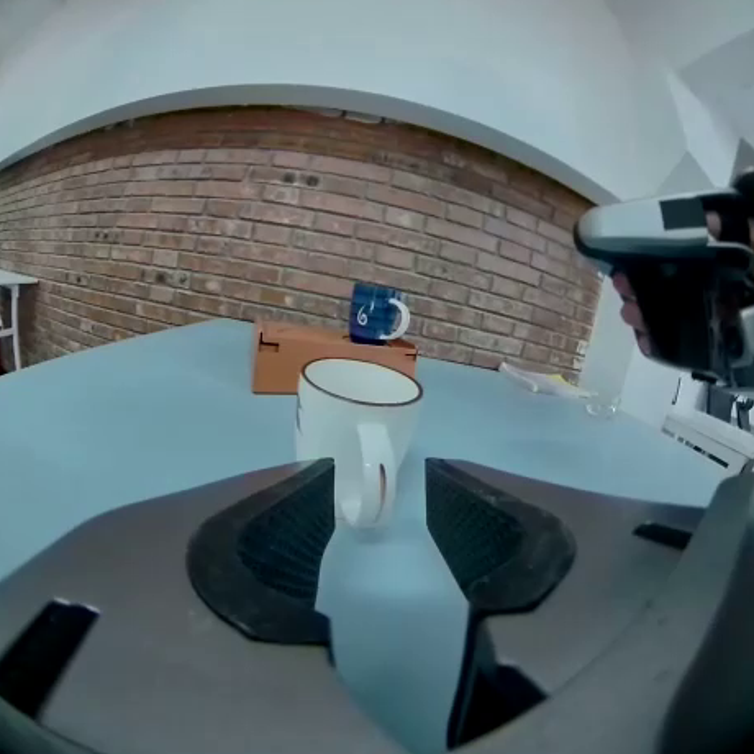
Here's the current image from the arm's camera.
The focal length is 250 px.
Quick check: width of the blue cup? (Unit: cm) Return JSON. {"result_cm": 8.7}
In this picture, how far from the camera is the blue cup? (Unit: cm) Return JSON. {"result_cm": 35.4}
What is the distance between the camera and the orange box? (Unit: cm) Return JSON. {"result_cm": 31.5}
